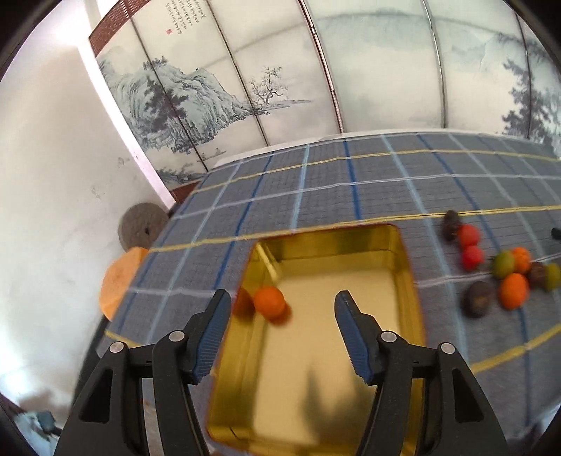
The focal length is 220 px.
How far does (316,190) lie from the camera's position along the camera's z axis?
1.282 feet

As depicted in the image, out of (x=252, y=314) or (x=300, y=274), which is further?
(x=300, y=274)

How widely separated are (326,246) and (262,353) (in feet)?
0.485

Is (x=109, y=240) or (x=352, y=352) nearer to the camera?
(x=352, y=352)

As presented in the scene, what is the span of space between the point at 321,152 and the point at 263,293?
1.321 ft

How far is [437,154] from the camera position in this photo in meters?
0.362

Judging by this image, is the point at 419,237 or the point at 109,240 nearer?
the point at 419,237

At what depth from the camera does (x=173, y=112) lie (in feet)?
3.553

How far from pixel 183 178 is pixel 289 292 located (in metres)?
1.547

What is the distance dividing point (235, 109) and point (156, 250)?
3.191 ft

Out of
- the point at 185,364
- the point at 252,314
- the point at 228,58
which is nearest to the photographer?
the point at 185,364

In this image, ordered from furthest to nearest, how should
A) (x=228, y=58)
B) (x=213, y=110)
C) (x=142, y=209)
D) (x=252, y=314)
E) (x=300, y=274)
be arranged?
(x=142, y=209), (x=213, y=110), (x=228, y=58), (x=300, y=274), (x=252, y=314)

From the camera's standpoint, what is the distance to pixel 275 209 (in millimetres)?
388

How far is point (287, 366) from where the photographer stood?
195 millimetres

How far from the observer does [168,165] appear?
1.422 metres

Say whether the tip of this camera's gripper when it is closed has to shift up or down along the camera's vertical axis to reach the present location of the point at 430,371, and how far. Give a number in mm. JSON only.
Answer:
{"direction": "down", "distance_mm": 17}

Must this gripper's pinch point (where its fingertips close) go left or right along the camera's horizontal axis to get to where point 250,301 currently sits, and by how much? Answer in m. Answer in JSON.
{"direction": "left", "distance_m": 0.035}

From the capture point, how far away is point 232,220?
1.341ft

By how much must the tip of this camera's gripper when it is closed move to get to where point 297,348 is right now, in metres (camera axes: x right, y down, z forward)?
(0.017, 0.083, 0.075)

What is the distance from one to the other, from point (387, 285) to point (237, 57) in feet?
3.875

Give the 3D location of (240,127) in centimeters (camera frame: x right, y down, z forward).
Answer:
(-23.6, -63.9, 112.6)

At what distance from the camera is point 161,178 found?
1540 millimetres

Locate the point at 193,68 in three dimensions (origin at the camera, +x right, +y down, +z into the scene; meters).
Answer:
(-0.495, -0.948, 0.861)

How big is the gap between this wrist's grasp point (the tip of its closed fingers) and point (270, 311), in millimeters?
106

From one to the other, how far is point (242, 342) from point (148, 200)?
174.5 centimetres

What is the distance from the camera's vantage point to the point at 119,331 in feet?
0.953

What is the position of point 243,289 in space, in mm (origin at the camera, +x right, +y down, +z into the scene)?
(-41, 57, 227)
